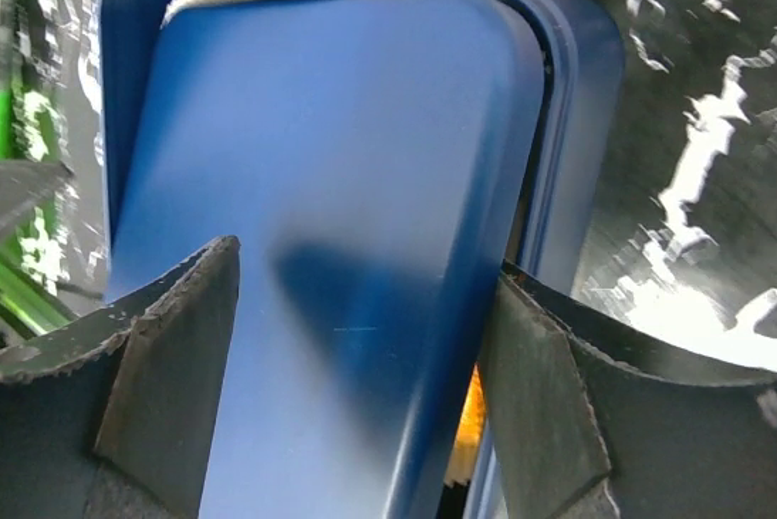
How much do the fingers need to go left or right to get in line with the point at [468, 441]? Give it in centimeters.
Answer:
right 3.0
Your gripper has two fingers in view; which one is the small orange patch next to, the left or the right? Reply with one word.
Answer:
Right
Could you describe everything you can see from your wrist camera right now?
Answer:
A smooth blue object with rounded edges fills the middle of the view, and my two dark, worn gripper fingers reach in from the left and right. The surface around it is dark and shiny with bright white reflections. There is something bright green at the left edge and a small patch of orange beside the blue object.
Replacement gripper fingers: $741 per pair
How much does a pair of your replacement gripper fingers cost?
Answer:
$741
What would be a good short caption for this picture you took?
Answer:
Gripper fingers around a blue object
